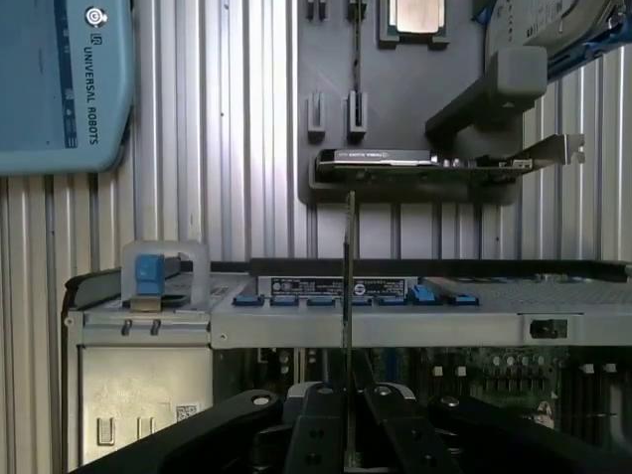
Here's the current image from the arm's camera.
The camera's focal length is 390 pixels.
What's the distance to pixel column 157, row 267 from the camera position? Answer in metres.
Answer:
0.200 m
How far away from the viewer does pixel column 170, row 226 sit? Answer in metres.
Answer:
0.359 m
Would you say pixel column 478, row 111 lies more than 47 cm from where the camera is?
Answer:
no
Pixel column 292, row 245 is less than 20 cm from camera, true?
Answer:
no
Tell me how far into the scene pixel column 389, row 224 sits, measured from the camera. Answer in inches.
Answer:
14.6 in
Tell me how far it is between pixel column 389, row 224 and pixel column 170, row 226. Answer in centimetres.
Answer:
20.3 cm
